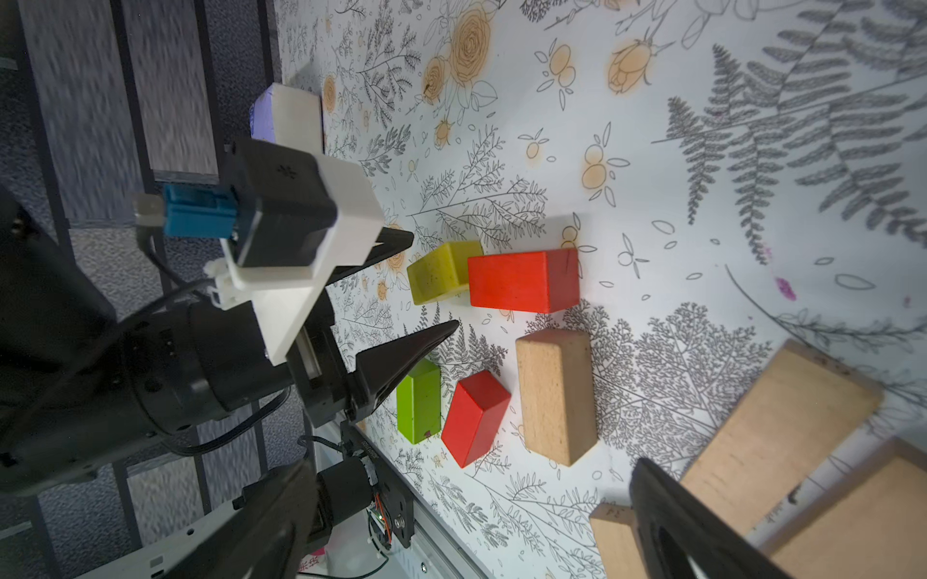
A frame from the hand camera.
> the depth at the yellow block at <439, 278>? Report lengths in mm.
About 223 millimeters from the camera.
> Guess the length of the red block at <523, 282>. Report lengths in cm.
6.2 centimeters.
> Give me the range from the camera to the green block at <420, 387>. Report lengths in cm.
About 27.7 centimeters.
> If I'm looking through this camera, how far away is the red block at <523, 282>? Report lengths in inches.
I'd estimate 6.5 inches.
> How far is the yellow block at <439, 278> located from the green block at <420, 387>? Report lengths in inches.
The distance is about 4.0 inches.
